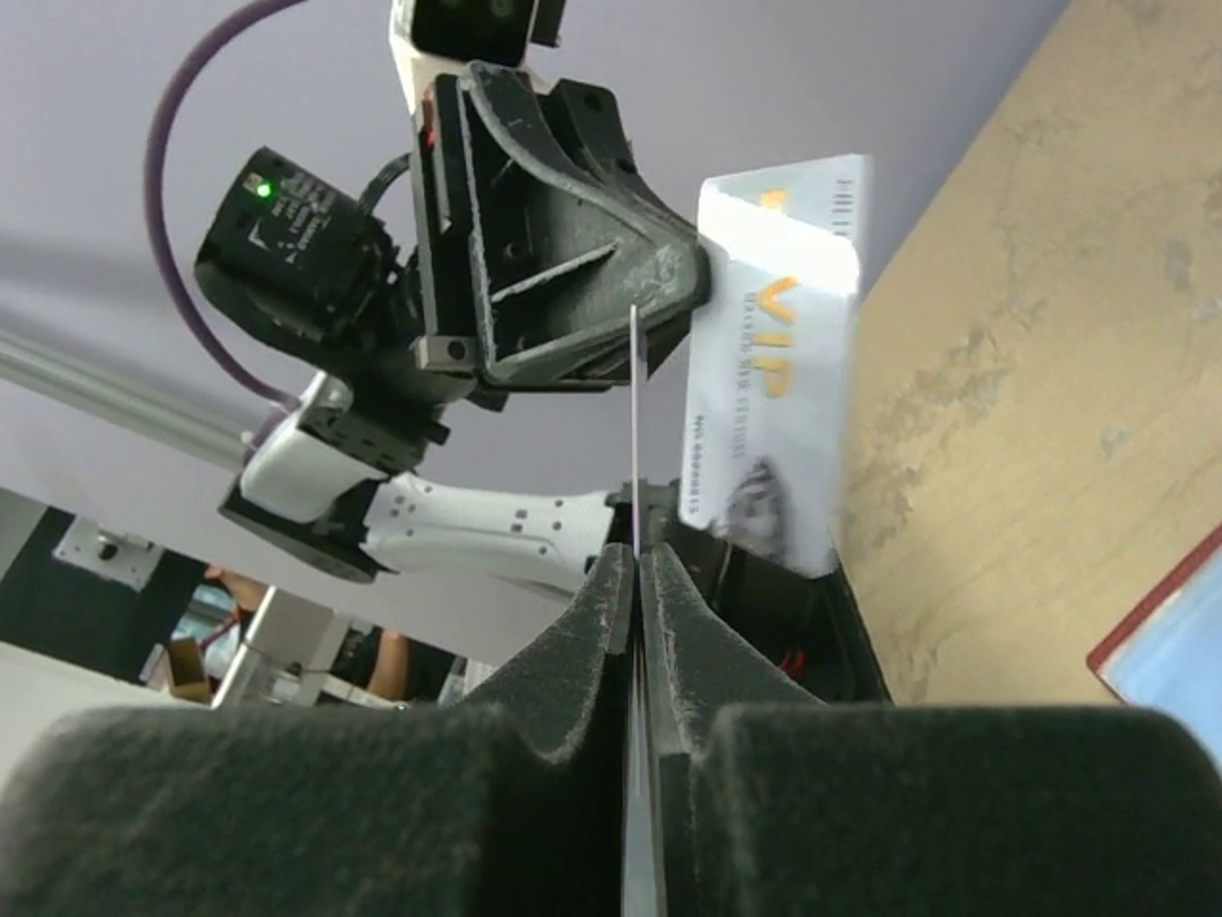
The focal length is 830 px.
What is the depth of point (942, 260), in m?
0.609
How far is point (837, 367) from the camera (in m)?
0.170
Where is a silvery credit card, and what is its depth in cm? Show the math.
Pixel: (779, 214)
Endpoints: (759, 555), (786, 166)
Apparent span = sqrt((786 - 759)^2 + (555 - 166)^2) = 390 px
Actual span: about 8.4 cm
Distance = focal length * actual span / apparent span = 830 * 8.4 / 390 = 17.9 cm
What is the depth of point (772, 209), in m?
0.180
